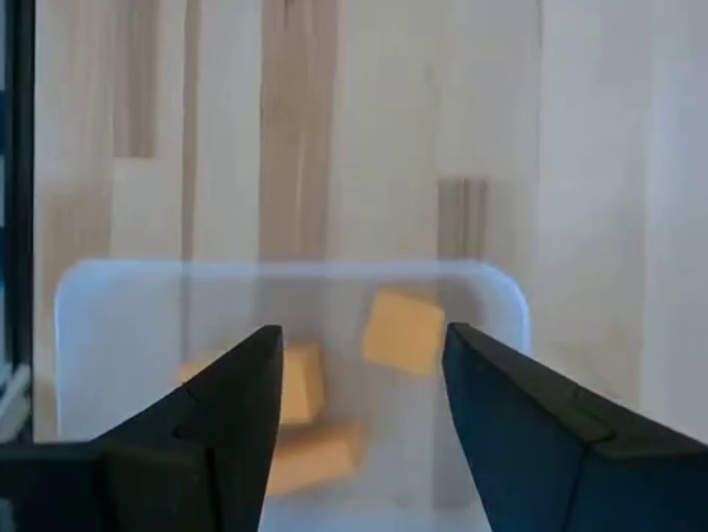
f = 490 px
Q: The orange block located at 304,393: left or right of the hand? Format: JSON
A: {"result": "left"}
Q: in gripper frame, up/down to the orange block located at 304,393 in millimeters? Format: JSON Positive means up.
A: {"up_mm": -73}
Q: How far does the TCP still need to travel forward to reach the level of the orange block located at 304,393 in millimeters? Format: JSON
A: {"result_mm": 85}
